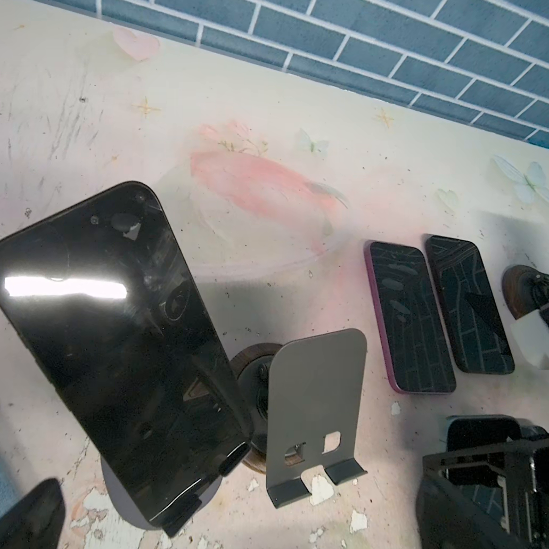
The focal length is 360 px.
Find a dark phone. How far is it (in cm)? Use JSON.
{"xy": [89, 283], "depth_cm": 14.3}
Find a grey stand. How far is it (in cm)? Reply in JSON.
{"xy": [317, 371], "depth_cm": 21.5}
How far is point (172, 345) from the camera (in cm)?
16.7
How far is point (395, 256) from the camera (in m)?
0.386
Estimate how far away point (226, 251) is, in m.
0.337
